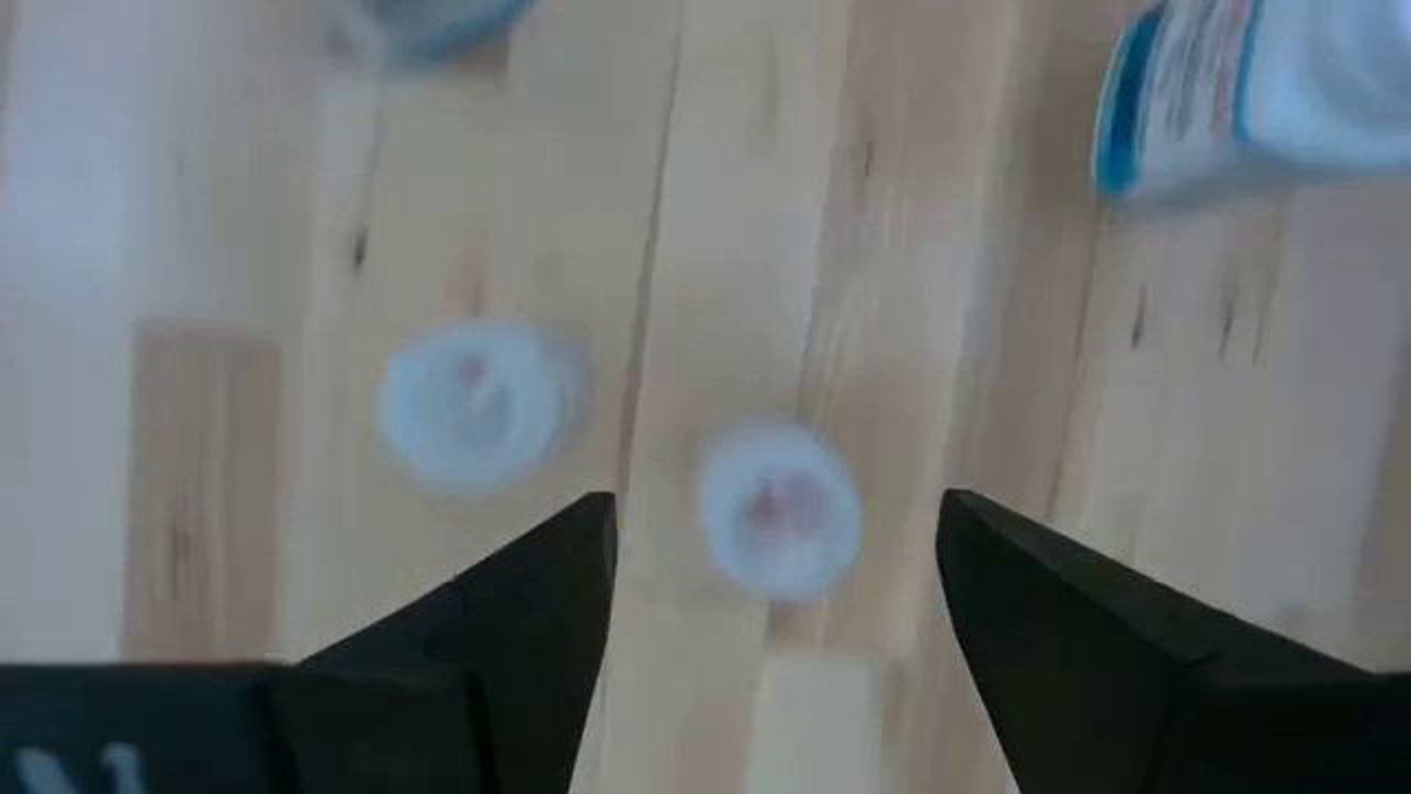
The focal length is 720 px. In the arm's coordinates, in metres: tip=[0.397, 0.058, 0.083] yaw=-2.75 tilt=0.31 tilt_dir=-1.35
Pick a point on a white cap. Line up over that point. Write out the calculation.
White cap: at (781, 506)
Going straight down, the gripper lands at: (756, 495)
Error right in the image: about 0.006 m
Error up in the image: about -0.002 m
Image right, in the arm's axes = (cos(yaw), sin(yaw)) = (cos(-2.75), sin(-2.75)) = (-0.924, -0.382)
Image up, in the arm's axes = (-sin(yaw), cos(yaw)) = (0.382, -0.924)
Move = error right * image right + error up * image up = 0.006 * (-0.924, -0.382) + (-0.002) * (0.382, -0.924) = (-0.006, 0.000) m
New position = tip + move = (0.397, 0.058) + (-0.006, 0.000) = (0.391, 0.058) m
Distance to move = sqrt((-0.006)^2 + 0.000^2) = 0.006 m
Lined up already (within 0.02 m)? 0.006 < 0.02, so yes
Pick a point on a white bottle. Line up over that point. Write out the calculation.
White bottle: at (1257, 95)
Going straight down, the gripper lands at: (756, 495)
Error right in the image: about 0.097 m
Error up in the image: about 0.078 m
Image right, in the arm's axes = (cos(yaw), sin(yaw)) = (cos(-2.75), sin(-2.75)) = (-0.924, -0.382)
Image up, in the arm's axes = (-sin(yaw), cos(yaw)) = (0.382, -0.924)
Move = error right * image right + error up * image up = 0.097 * (-0.924, -0.382) + 0.078 * (0.382, -0.924) = (-0.060, -0.109) m
New position = tip + move = (0.397, 0.058) + (-0.060, -0.109) = (0.337, -0.051) m
Distance to move = sqrt((-0.060)^2 + (-0.109)^2) = 0.124 m
Lined up already (within 0.02 m)? 0.124 >= 0.02, so no
